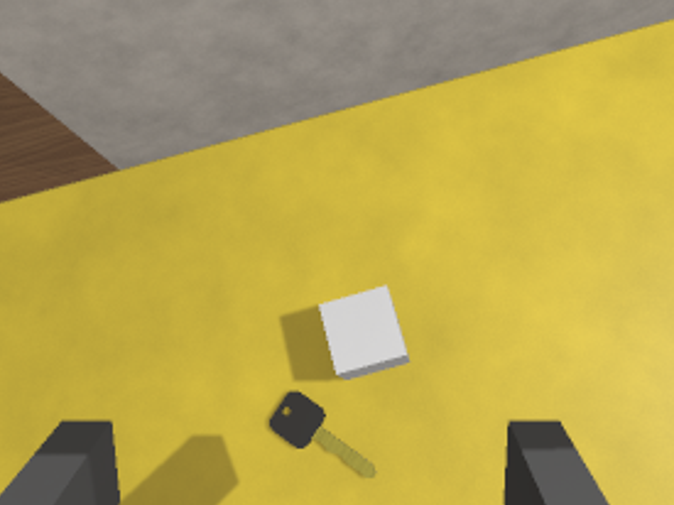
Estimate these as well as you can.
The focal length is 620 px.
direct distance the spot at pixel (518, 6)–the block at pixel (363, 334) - 734 mm
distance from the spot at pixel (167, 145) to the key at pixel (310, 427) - 805 mm
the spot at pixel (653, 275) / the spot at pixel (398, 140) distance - 135 mm
